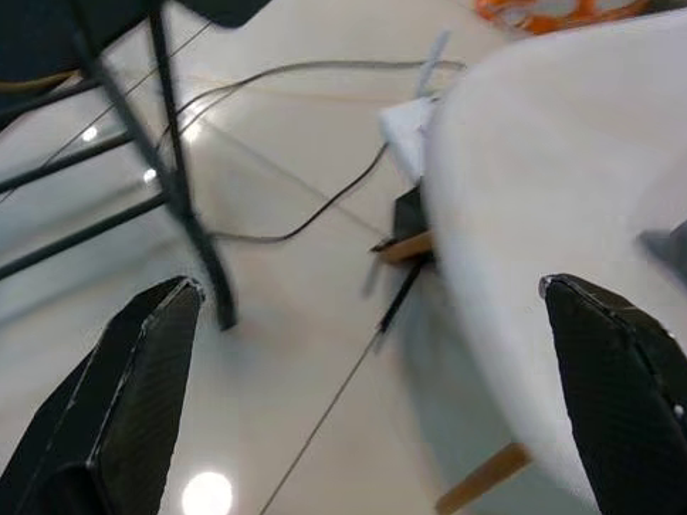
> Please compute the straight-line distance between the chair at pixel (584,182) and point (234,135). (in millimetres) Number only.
648
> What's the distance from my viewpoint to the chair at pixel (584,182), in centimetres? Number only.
53.9
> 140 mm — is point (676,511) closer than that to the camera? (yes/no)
Yes.
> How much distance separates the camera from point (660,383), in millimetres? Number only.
78
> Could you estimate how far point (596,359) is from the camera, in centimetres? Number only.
9.3
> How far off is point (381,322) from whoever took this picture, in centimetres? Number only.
89.7
